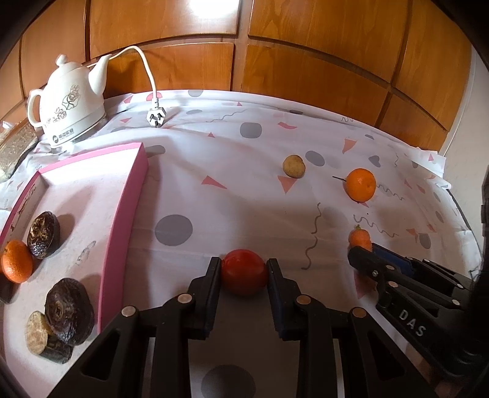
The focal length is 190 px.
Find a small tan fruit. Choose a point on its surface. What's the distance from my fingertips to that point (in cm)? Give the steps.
Where the fingertips would meet: pixel (242, 262), depth ≈ 13.1 cm
Small tan fruit: pixel (294, 167), depth ≈ 20.0 cm
Forward = object depth − fingertip depth = 20.0 − 13.1 = 6.9 cm
Right of the fingertips ≈ 5.8 cm
Down from the fingertips ≈ -8.5 cm
Total distance = √(forward² + right² + down²) = √(6.9² + 5.8² + (-8.5)²) = 12.4 cm
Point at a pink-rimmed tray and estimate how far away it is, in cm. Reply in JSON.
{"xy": [92, 191], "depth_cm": 15.3}
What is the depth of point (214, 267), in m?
0.105
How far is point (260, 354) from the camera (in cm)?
8.9
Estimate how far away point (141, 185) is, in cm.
16.2
